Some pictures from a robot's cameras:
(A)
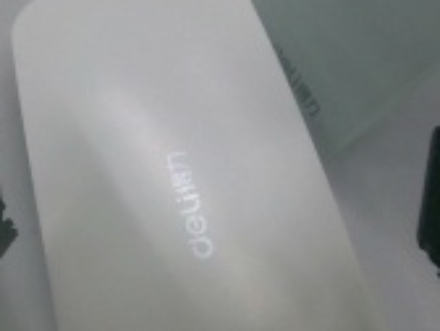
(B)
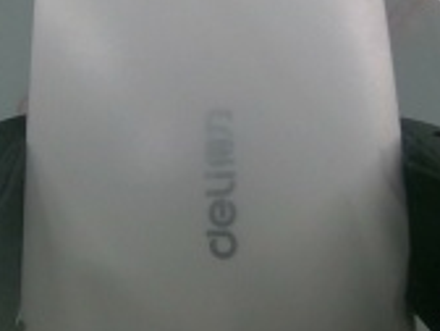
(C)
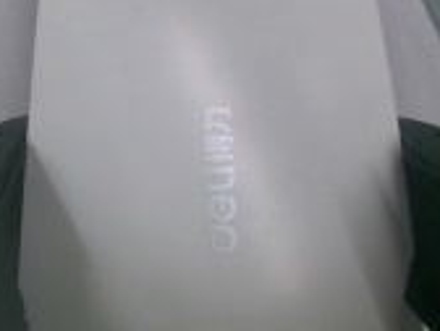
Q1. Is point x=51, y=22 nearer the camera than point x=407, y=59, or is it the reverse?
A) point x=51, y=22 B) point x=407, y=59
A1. A

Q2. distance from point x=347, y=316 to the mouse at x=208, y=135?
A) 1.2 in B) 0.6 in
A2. A

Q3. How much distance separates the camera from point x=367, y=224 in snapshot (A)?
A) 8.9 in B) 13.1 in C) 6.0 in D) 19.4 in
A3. C

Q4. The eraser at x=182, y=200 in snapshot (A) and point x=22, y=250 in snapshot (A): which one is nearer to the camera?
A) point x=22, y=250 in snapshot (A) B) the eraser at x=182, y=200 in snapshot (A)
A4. B

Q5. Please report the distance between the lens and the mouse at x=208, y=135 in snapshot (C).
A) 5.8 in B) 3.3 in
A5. B

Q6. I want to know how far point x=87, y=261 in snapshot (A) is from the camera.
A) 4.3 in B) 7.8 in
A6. A

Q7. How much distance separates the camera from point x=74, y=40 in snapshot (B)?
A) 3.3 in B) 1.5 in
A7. A

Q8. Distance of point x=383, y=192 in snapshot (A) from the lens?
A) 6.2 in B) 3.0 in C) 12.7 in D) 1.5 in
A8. A

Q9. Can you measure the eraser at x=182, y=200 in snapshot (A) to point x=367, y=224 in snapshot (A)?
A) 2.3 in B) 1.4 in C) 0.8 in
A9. A

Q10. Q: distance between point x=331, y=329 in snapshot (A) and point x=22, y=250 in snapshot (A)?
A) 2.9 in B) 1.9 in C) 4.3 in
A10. A

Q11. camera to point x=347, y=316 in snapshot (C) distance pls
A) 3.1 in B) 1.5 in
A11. A

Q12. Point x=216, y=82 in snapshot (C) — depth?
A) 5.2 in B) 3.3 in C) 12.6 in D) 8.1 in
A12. B

